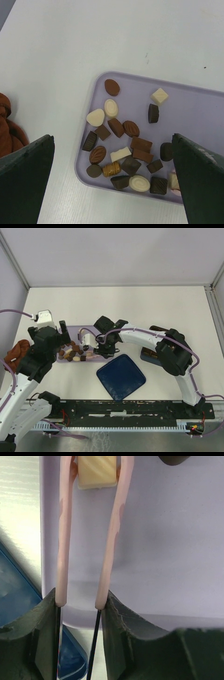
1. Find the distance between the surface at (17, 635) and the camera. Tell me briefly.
In camera coordinates, the surface at (17, 635) has a depth of 2.4 in.
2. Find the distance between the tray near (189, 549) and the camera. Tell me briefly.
In camera coordinates, the tray near (189, 549) has a depth of 6.6 in.
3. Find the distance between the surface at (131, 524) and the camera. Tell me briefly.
In camera coordinates, the surface at (131, 524) has a depth of 6.1 in.
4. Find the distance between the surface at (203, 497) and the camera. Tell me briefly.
In camera coordinates, the surface at (203, 497) has a depth of 6.0 in.
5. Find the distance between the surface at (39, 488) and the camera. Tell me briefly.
In camera coordinates, the surface at (39, 488) has a depth of 5.4 in.
